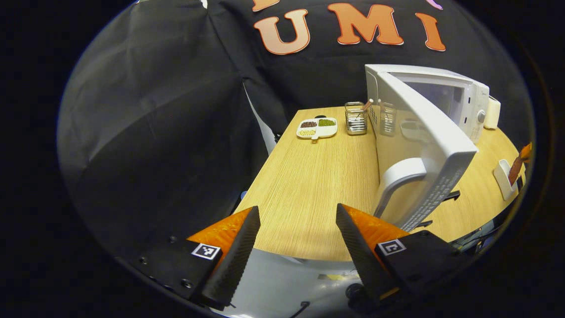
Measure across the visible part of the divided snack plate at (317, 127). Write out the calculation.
Actual size ≈ 17.7 cm
Edges: (296, 132), (337, 124)
Apparent size = √((337 - 296)² + (132 - 124)²) = 42 px
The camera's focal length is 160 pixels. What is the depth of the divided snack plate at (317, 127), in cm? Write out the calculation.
Distance from the camera = focal length × actual size / apparent size = 160 × 17.7 / 42 = 67.4 cm
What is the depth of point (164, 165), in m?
0.48
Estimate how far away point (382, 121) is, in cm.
34.3
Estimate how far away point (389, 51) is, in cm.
57.7
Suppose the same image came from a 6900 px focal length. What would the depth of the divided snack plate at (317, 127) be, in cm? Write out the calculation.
Distance from the camera = focal length × actual size / apparent size = 6900 × 17.7 / 42 = 2907.9 cm
